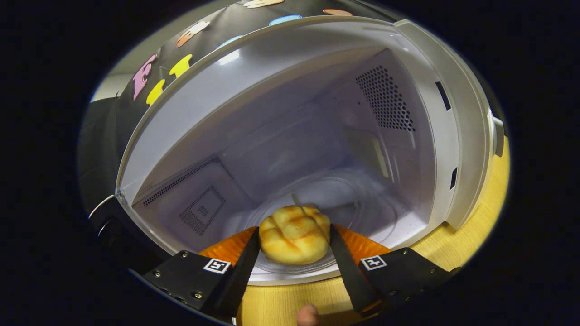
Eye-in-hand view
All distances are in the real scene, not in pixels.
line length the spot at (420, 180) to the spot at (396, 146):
2 inches
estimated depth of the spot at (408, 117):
3 inches
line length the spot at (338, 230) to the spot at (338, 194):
4 inches
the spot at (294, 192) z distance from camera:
11 inches
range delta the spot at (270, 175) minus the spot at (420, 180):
8 inches
